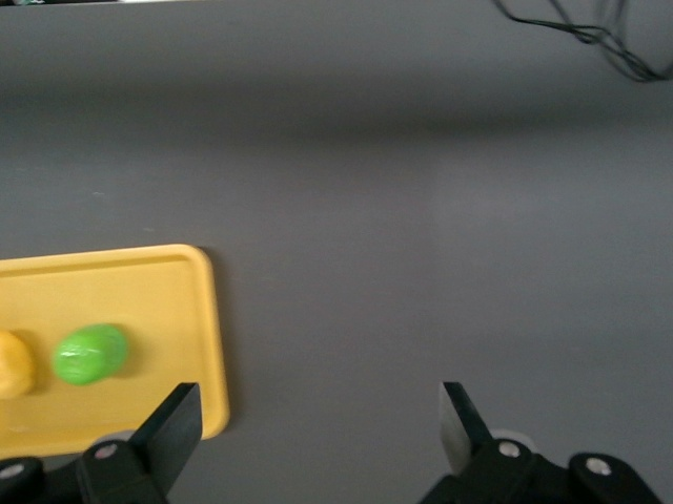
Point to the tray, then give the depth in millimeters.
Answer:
(158, 282), 552 millimeters

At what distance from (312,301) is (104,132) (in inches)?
14.11

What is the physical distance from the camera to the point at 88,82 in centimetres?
52.9

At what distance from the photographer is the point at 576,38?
557 mm

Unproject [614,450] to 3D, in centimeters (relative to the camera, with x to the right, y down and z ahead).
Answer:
(41.8, 30.0, 61.1)

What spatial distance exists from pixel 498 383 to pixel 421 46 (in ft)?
1.605

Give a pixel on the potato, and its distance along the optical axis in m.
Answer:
(14,364), 0.513 m

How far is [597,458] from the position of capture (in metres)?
0.098

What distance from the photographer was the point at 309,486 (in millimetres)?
590

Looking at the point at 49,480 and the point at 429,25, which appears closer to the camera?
the point at 49,480

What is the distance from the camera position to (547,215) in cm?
57.6

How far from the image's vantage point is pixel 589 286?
588 millimetres

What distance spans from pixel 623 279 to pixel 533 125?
26.2cm

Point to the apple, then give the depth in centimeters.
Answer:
[92, 354], 49.6 centimeters

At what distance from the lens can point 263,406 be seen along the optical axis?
57.7 cm

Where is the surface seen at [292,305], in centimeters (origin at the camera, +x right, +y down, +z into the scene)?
(-6.4, 7.2, 56.7)

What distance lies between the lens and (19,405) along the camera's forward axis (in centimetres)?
55.5

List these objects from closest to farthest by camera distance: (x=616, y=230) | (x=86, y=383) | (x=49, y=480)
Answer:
(x=49, y=480)
(x=86, y=383)
(x=616, y=230)

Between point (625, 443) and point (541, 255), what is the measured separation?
321 millimetres
